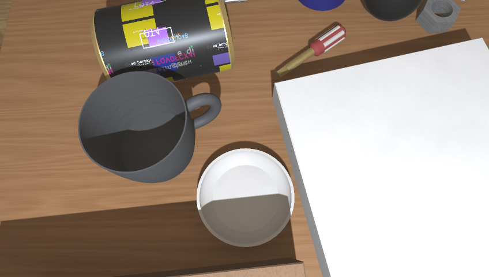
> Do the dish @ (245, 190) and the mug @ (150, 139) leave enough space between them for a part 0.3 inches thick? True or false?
true
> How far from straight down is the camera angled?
18 deg
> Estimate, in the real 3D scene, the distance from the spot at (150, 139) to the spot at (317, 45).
7.2 inches
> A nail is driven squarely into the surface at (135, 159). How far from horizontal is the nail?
90 deg
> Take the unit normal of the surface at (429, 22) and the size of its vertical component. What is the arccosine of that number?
90 deg
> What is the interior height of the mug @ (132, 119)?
2.6 inches
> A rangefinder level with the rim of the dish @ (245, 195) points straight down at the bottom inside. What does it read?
0.5 inches
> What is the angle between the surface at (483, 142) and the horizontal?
0 deg
